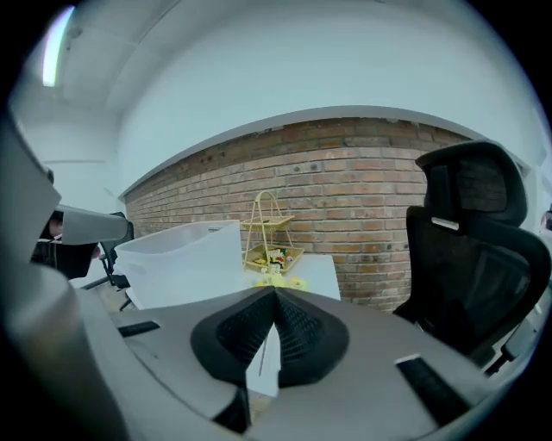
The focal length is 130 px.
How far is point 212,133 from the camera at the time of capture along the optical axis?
0.568 meters

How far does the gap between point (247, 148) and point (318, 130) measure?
0.387 meters

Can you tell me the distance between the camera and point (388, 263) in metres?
0.538

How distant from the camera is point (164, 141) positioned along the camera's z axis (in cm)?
70.4

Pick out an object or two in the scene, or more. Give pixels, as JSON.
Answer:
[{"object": "flowers", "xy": [277, 277]}]

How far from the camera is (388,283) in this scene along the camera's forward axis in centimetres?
55.0

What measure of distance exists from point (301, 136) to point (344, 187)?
32.5 cm

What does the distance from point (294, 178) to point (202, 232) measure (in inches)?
19.65

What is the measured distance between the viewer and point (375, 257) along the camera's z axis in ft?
1.832

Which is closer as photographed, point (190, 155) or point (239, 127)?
point (239, 127)

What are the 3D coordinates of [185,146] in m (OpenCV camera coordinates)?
(-0.551, -0.451, 0.640)

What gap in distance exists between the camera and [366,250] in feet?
1.869

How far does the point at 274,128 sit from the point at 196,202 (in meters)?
0.723

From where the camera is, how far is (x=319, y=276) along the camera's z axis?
462mm

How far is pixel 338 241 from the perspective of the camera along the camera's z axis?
1.994ft

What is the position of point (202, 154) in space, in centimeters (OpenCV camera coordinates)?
(-51.0, -45.6, 77.4)

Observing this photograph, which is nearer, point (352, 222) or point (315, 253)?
point (352, 222)

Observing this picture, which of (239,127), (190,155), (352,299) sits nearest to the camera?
(239,127)
